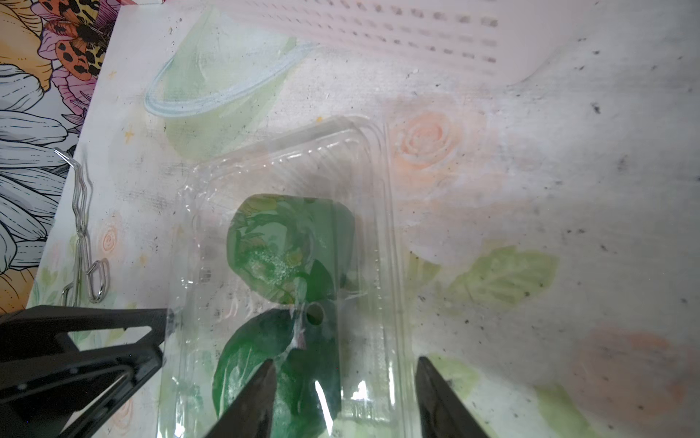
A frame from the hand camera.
How much more forward travel do the fingers need to be level with the green fruit at (290, 236)? A rough figure will do.
=> 56 millimetres
My fingers need to get to the container at (322, 168). Left or right, up or down, forward or back, by how much each? A rough figure will do.
=> 19 millimetres to the left, 41 millimetres up, 130 millimetres forward
How far sideways must you move the gripper to be aligned with the green fruit at (290, 236)? A rough figure will do.
=> 31 millimetres to the left
how much up/down does the arm need to go, in the gripper frame, to face the green fruit at (290, 236) straight on
A rough figure will do.
=> 23 millimetres up
